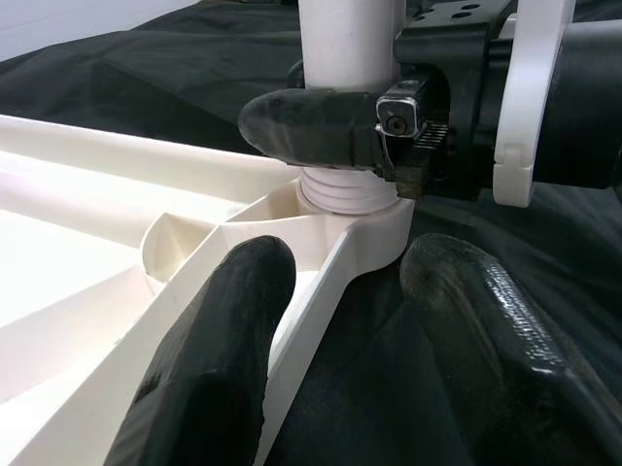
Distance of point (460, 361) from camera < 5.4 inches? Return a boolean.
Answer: true
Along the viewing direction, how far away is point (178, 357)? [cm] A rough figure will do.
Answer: approx. 6 centimetres
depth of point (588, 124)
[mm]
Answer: approx. 86 millimetres
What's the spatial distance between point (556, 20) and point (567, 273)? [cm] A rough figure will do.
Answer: approx. 11 centimetres
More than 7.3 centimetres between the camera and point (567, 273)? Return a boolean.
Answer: true
